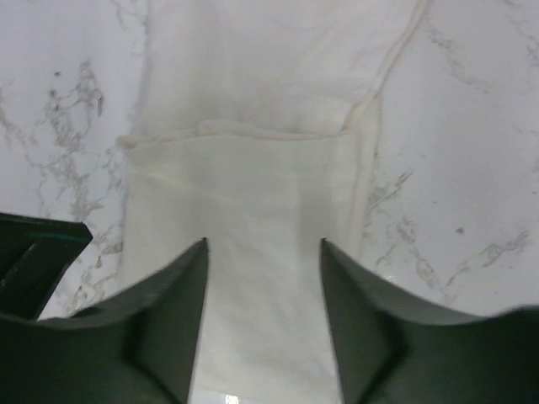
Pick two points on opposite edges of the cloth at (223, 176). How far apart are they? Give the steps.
Real span ≈ 20.1 cm
Endpoints: (128, 156), (363, 206)
Apparent span = √((363 − 128)² + (206 − 156)²) = 240 px
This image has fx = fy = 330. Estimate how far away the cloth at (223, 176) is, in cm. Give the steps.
Distance = focal length × real span / apparent span = 330 × 20.1 / 240 = 27.6 cm
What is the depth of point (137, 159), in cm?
28.1
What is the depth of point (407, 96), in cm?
26.1
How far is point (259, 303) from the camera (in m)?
0.26
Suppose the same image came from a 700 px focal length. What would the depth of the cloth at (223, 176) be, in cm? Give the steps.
Distance = focal length × real span / apparent span = 700 × 20.1 / 240 = 58.6 cm
